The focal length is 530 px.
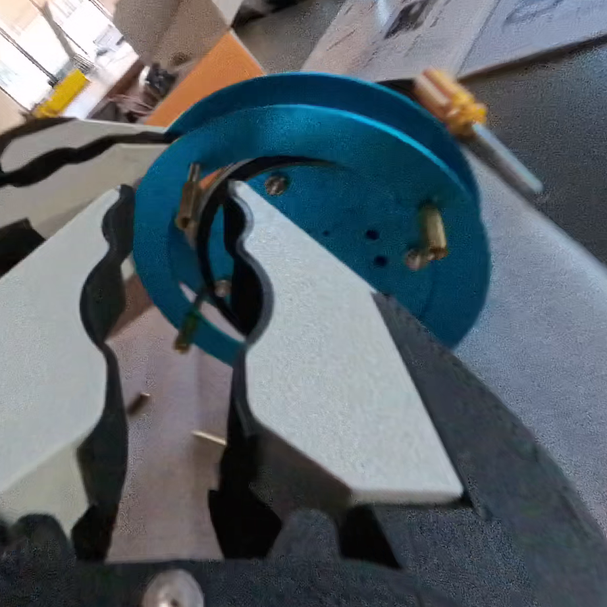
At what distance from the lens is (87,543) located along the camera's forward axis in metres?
0.243

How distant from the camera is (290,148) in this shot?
0.155m

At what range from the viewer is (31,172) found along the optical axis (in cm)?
19.5

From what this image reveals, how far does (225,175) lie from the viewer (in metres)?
0.165

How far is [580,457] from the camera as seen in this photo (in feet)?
0.540

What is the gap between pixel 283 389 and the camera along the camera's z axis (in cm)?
8.0

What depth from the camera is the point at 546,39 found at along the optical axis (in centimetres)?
28.6

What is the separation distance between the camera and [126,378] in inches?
13.49
